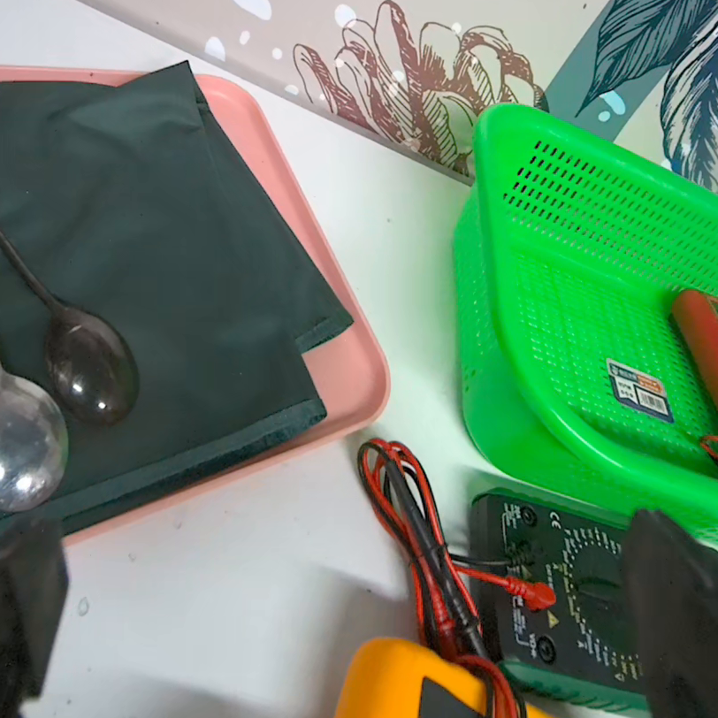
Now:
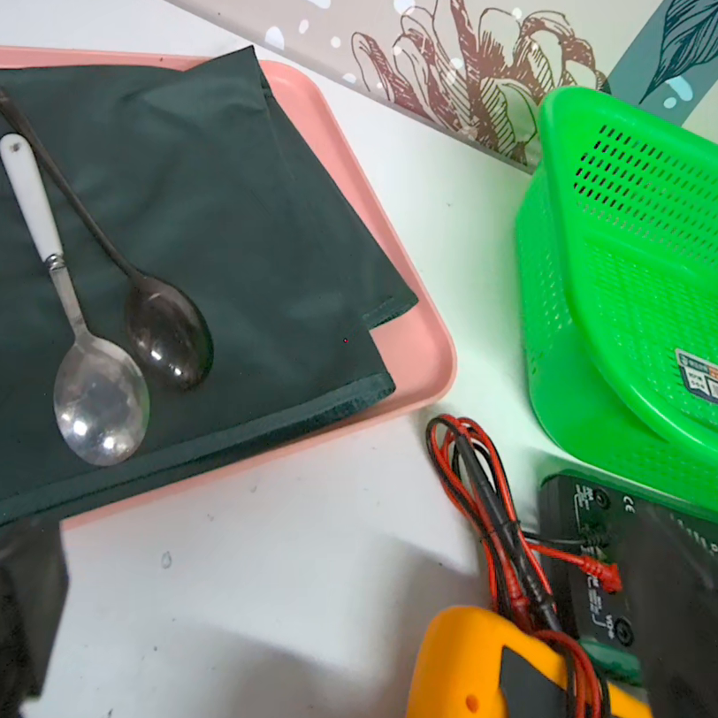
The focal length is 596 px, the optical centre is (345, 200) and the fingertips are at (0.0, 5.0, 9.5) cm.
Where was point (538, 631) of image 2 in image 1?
[462, 656]
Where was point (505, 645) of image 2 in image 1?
[425, 675]
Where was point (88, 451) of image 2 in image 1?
[1, 496]
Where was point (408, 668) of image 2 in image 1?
[331, 704]
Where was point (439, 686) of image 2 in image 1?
out of view
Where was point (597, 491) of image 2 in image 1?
[524, 508]
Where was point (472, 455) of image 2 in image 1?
[402, 479]
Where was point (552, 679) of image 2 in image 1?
[471, 706]
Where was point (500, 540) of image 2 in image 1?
[427, 564]
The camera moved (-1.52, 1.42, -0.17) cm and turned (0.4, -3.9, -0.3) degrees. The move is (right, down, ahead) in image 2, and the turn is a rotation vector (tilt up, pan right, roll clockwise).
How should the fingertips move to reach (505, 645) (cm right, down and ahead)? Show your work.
In image 1: (425, 675)
Lens distortion: small
With the camera's turn undone = (425, 675) rotated by (-0.4, 3.9, 0.3) degrees = (465, 688)
Disparity in y = 688 - 645 = 43 px
Pixels from centre = 688 - 200 = 488 px
Depth = (focal length · move down - pixels from centre · move ahead) / disparity = (596 · 1.42 - 488 · (-0.17)) / 43 = (846.32 - (-82.96)) / 43 = 929.28 / 43 = 21.6 cm
Right of the camera ≈ 5.8 cm
Down from the camera ≈ 15.1 cm
From the fingertips = (right, down, depth) - fingertips = (5.8, 15.1, 21.6) - (0.0, 5.0, 9.5) = (5.8, 10.1, 12.1) cm
Between the fingers? no
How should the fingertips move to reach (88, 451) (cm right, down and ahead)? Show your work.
In image 1: (1, 496)
Lens distortion: small
With the camera's turn undone = (1, 496) rotated by (-0.4, 3.9, 0.3) degrees = (51, 489)
Disparity in y = 489 - 451 = 38 px
Pixels from centre = 489 - 200 = 289 px
Depth = (focal length · move down - pixels from centre · move ahead) / disparity = (596 · 1.42 - 289 · (-0.17)) / 38 = (846.32 - (-49.13)) / 38 = 895.45 / 38 = 23.6 cm
Right of the camera ≈ -10.2 cm
Down from the camera ≈ 9.3 cm
From the fingertips = (right, down, depth) - fingertips = (-10.2, 9.3, 23.6) - (0.0, 5.0, 9.5) = (-10.2, 4.3, 14.1) cm
Between the fingers? no
